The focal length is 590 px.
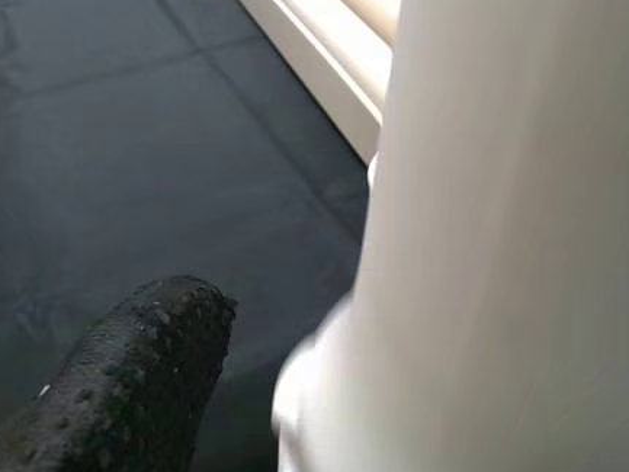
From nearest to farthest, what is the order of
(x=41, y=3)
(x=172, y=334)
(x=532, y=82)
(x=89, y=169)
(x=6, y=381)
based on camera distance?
(x=532, y=82) → (x=172, y=334) → (x=6, y=381) → (x=89, y=169) → (x=41, y=3)

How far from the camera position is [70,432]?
61mm

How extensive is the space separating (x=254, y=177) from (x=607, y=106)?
261 mm

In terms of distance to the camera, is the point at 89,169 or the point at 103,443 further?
the point at 89,169

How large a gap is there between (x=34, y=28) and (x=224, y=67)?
182 millimetres

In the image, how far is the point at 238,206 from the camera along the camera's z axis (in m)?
0.29

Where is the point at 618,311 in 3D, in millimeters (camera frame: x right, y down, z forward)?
(33, 8, 61)

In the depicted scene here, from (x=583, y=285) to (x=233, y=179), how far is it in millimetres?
262

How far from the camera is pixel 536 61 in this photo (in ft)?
0.19

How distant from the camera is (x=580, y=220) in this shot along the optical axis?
60 mm

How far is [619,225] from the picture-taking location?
58 millimetres

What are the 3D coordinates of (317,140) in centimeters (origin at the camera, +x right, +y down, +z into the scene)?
(0.2, -5.3, 32.8)

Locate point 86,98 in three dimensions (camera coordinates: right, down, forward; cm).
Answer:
(-15.0, -9.1, 40.2)

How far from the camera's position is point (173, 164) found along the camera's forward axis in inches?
13.02

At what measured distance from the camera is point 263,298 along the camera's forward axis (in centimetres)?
23.7

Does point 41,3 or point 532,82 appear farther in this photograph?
point 41,3

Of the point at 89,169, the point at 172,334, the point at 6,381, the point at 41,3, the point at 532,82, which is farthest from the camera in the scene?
the point at 41,3

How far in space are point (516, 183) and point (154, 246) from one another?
0.23 metres

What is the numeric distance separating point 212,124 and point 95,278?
5.27 inches

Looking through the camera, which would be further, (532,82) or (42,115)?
(42,115)

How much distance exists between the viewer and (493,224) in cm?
6.6

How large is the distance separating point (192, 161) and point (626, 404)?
0.965ft

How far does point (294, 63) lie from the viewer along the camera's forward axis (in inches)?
14.90
